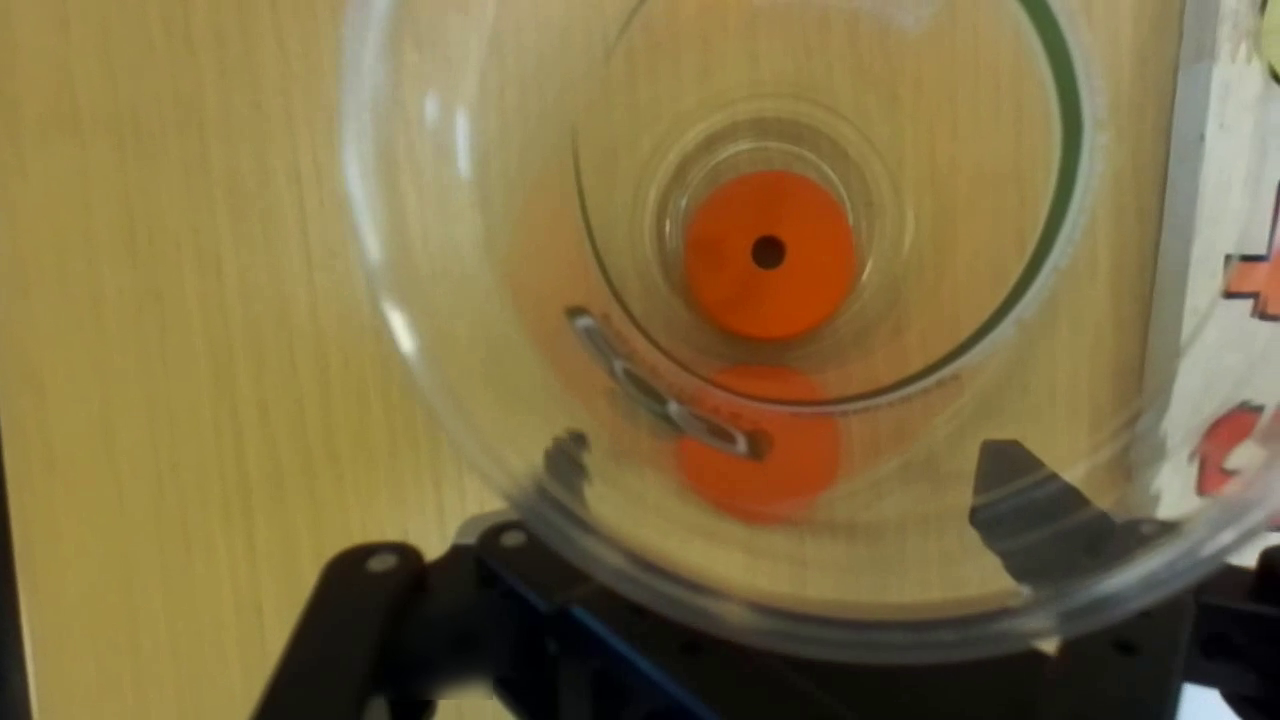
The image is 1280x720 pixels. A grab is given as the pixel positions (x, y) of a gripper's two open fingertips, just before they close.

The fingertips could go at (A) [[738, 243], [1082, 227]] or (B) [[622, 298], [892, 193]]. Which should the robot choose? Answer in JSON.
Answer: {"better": "B", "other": "finger_hits_object"}

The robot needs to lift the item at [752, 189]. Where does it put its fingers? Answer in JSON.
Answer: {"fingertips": [[599, 257], [932, 269]]}

